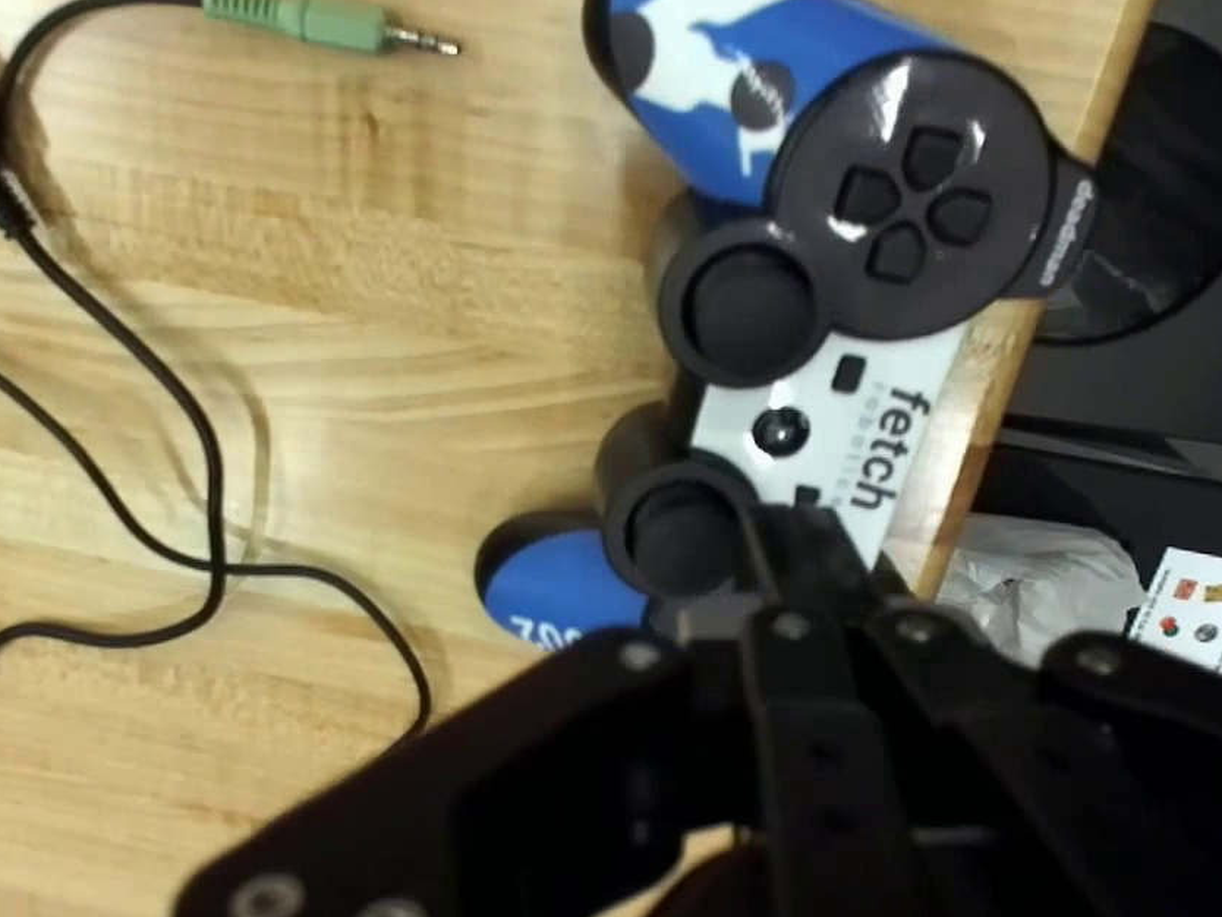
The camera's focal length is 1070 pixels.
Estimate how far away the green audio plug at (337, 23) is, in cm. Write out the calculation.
Actual span ~ 5.1 cm
Opposite edges: (199, 0), (458, 44)
Apparent span = sqrt((458 - 199)**2 + (44 - 0)**2) = 263 px
Depth = focal length * actual span / apparent span = 1070 * 5.1 / 263 = 20.7 cm
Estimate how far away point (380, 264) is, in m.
0.238
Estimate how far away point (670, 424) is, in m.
0.214
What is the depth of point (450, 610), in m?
0.275
